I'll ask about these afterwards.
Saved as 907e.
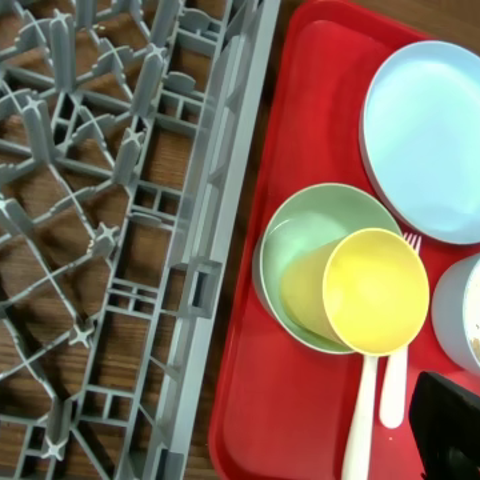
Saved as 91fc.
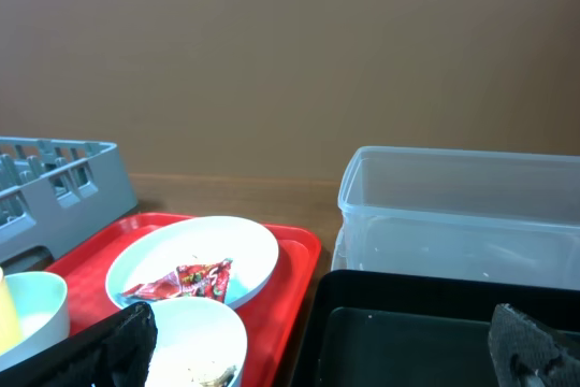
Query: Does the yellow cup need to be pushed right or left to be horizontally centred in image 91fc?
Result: right
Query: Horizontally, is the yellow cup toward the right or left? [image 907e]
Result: right
